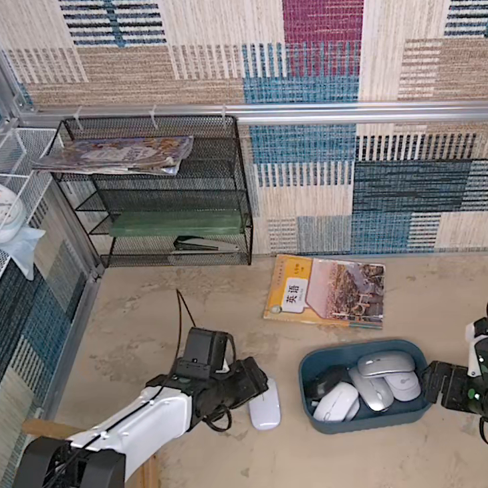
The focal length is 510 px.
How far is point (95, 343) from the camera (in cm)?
108.2
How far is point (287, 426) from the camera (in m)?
0.95
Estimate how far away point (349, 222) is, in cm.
119.4
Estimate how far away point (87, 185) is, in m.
1.09
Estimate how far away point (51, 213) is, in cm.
108.8
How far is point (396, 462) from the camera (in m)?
0.91
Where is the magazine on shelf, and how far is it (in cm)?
(162, 154), 88.7 cm
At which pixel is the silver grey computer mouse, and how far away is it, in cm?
(378, 364), 98.7 cm
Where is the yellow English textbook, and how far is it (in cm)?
(339, 292), 114.5 cm
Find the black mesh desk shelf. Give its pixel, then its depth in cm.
(136, 188), 109.4 cm
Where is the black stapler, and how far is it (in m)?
(183, 242), 1.112 m
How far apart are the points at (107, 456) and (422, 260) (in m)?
0.92
